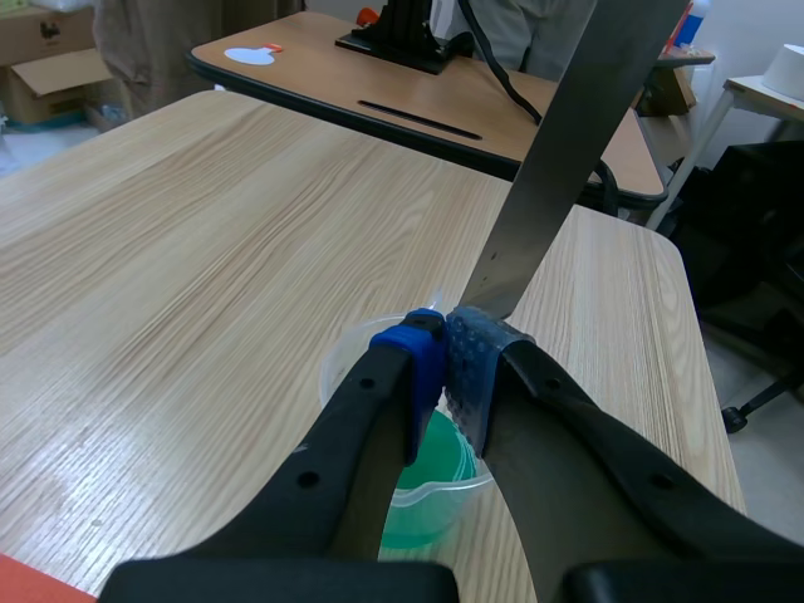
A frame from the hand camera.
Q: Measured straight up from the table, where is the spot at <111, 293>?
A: 0 mm
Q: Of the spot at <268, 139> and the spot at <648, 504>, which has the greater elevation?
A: the spot at <648, 504>
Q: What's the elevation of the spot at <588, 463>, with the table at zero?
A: 197 mm
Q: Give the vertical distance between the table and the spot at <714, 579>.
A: 215 mm
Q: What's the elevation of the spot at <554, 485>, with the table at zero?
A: 185 mm
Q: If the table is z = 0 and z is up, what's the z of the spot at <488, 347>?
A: 184 mm
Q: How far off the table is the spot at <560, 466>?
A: 189 mm
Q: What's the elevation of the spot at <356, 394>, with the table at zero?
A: 186 mm
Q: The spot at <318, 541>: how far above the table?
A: 198 mm
